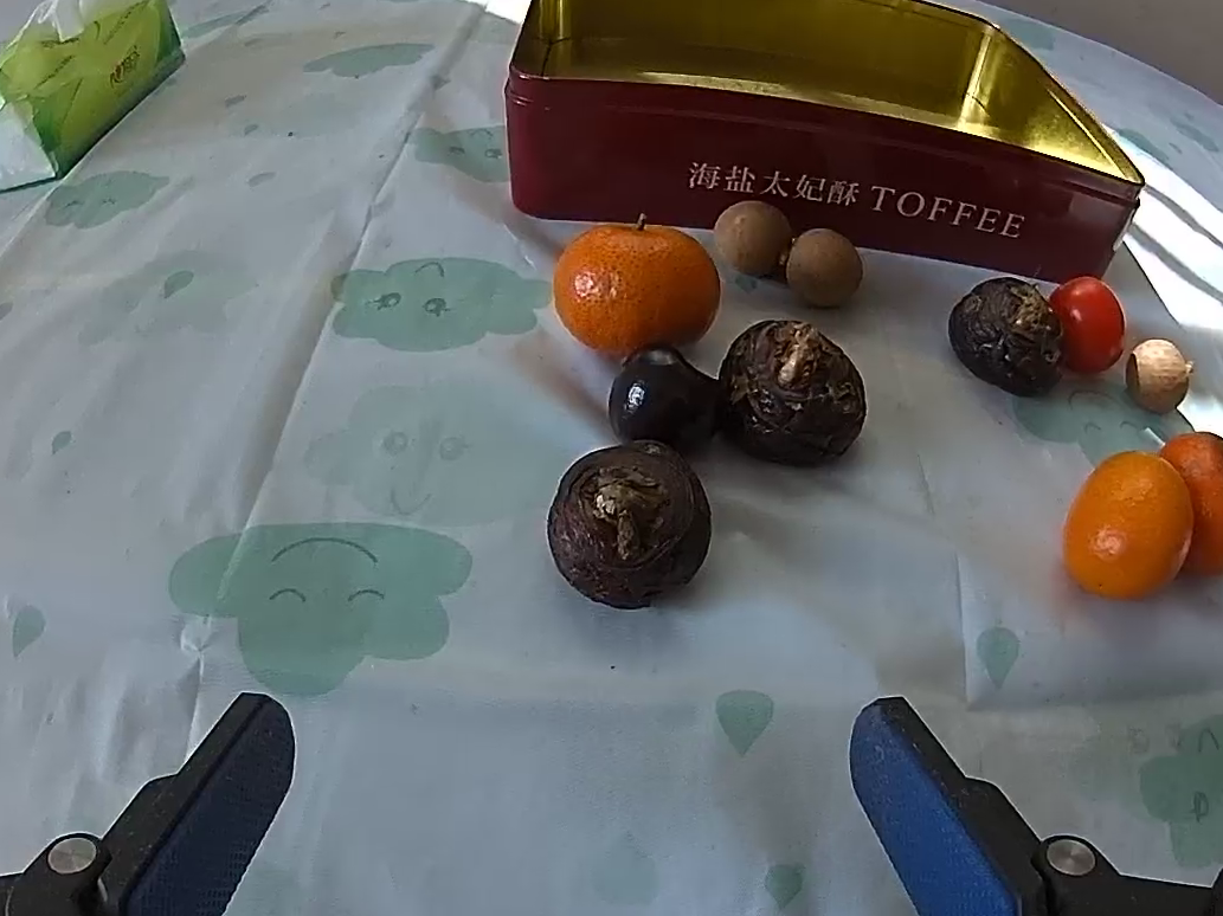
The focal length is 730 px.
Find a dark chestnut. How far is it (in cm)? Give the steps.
Position in the image: (662, 397)
Endpoints: (612, 387), (718, 406)
Size in pixels = √((718 - 612)² + (406 - 387)²) = 108 px
Actual size ≈ 2.5 cm
Distance = focal length × actual size / size in pixels = 730 × 2.5 / 108 = 16.9 cm
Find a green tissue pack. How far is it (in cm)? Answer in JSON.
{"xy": [90, 55], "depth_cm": 27.0}
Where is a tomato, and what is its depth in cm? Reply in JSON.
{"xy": [1089, 311], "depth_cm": 18.2}
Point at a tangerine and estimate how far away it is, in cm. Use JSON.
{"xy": [1130, 520], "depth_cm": 13.4}
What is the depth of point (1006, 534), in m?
0.16
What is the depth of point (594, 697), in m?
0.14
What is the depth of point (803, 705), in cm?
13.9
